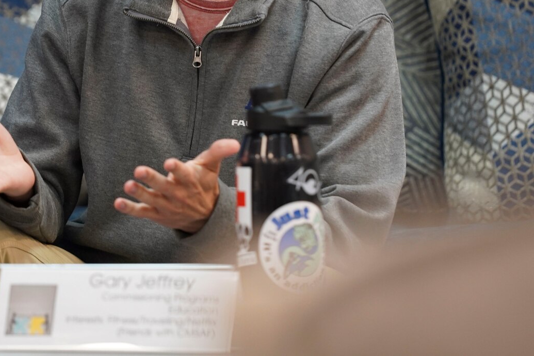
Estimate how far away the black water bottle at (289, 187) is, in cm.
353.5
